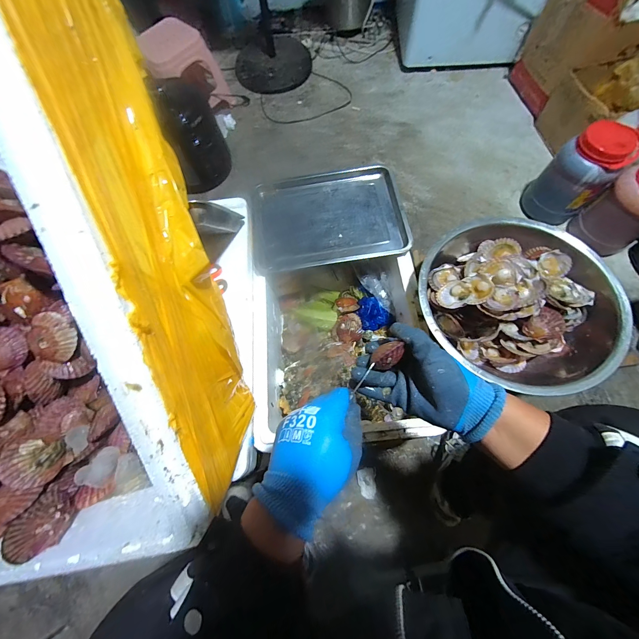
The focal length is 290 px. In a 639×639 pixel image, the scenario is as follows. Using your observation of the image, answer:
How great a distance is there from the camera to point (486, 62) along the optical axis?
136.6 cm

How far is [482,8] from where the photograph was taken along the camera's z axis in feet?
3.903

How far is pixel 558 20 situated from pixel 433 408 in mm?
1582

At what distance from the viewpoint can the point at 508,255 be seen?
23.06 inches

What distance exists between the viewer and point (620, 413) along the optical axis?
0.362 metres

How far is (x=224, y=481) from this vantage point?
0.370m

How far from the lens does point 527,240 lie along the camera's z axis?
0.657 meters

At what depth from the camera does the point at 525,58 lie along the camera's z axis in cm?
123.8

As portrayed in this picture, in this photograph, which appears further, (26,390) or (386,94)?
(386,94)

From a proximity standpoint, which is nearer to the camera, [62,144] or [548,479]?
[62,144]

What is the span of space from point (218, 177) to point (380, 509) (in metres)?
1.267

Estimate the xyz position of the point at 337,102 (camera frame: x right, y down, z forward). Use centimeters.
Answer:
(8.6, -102.6, 135.6)

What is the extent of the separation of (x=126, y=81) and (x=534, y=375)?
2.787 ft

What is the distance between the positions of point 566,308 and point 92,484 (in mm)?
866

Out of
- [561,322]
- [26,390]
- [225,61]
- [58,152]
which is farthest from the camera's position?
[225,61]

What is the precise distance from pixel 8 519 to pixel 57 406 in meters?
0.138

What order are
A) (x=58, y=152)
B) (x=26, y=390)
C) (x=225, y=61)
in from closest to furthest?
1. (x=58, y=152)
2. (x=26, y=390)
3. (x=225, y=61)

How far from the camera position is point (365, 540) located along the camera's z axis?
28.22 inches

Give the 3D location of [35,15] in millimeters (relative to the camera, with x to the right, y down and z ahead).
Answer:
(-231, -247, 233)

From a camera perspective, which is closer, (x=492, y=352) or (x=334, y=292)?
(x=492, y=352)

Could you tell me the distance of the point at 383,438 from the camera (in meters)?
0.564

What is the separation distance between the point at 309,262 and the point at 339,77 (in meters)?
1.328

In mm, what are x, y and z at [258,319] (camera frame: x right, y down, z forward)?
(-148, 0, 691)
